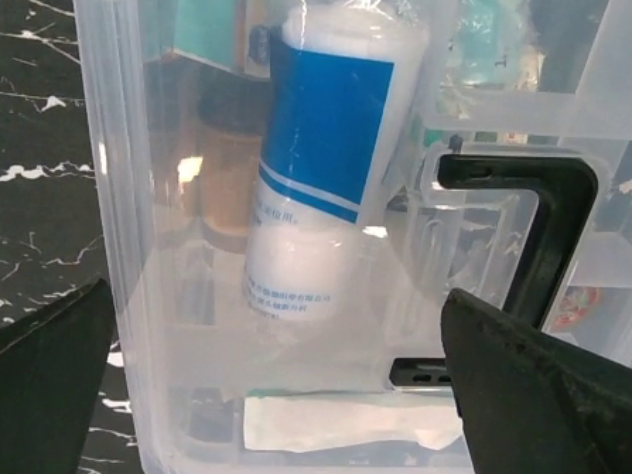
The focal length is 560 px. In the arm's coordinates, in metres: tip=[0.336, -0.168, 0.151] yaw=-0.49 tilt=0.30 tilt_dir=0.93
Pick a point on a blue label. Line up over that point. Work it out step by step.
Blue label: at (328, 95)
Going straight down, the gripper lands at: (275, 294)
Gap right in the image ≈ 0.012 m
Gap up in the image ≈ 0.056 m
Image right, in the arm's axes = (cos(yaw), sin(yaw)) = (cos(-0.49), sin(-0.49)) = (0.882, -0.471)
Image up, in the arm's axes = (-sin(yaw), cos(yaw)) = (0.471, 0.882)
Move = gap right × image right + gap up × image up = 0.012 × (0.882, -0.471) + 0.056 × (0.471, 0.882) = (0.037, 0.044) m
New position = tip + move = (0.336, -0.168) + (0.037, 0.044) = (0.373, -0.124) m
Length of the move = √(0.037² + 0.044²) = 0.057 m
Lined up to begin with (within 0.02 m)? 0.057 ≥ 0.02, so no
